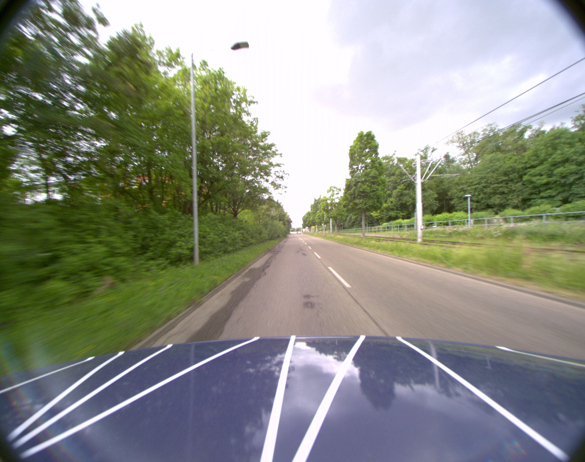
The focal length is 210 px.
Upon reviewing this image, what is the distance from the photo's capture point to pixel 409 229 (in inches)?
1386

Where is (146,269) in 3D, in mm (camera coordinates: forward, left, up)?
(6832, 4908, -1204)

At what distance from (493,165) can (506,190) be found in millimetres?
7079

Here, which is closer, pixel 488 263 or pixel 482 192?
pixel 488 263

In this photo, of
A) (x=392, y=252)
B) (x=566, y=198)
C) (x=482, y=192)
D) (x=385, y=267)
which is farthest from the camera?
(x=482, y=192)

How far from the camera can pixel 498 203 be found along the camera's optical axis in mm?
36800

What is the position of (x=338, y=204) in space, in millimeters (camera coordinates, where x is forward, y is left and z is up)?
(32649, -7096, 4524)

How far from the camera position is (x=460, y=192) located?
141 feet

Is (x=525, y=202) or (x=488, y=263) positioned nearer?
(x=488, y=263)

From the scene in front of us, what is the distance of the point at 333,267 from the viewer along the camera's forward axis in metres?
9.33

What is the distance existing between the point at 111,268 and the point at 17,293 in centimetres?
181

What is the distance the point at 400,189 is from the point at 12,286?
48.4 meters

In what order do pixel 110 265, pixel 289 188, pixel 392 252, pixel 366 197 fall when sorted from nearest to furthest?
pixel 110 265 → pixel 392 252 → pixel 366 197 → pixel 289 188

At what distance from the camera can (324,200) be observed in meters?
30.5

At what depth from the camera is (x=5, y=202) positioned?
469cm

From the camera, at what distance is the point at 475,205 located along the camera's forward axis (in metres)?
41.3

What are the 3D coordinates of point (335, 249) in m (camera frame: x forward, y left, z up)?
(17.61, -3.59, -1.36)

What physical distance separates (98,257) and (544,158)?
52868mm

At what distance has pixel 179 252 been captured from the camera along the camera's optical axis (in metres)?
7.45

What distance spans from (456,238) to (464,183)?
33711 millimetres

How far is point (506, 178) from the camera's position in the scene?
3612cm

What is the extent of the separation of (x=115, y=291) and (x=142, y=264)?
2.09 m
